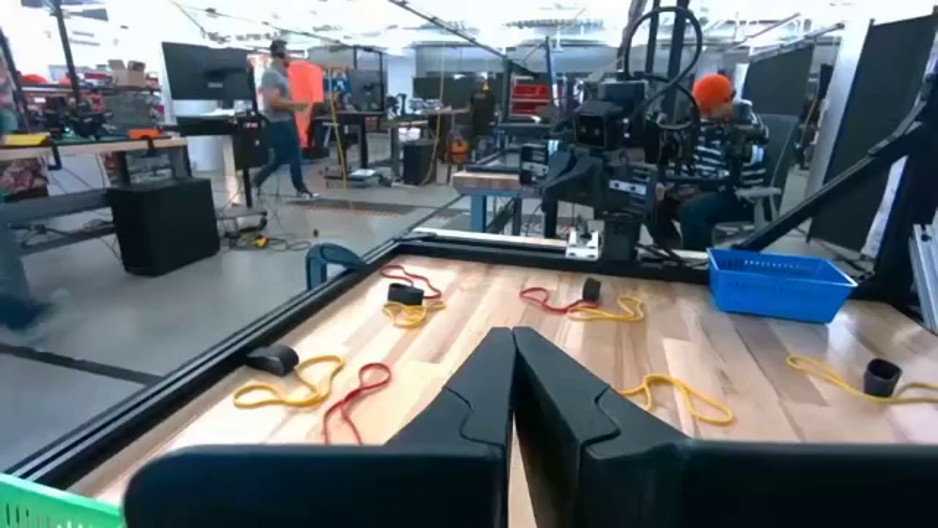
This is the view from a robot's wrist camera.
the green basket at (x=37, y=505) distance (gripper tips) = 279mm
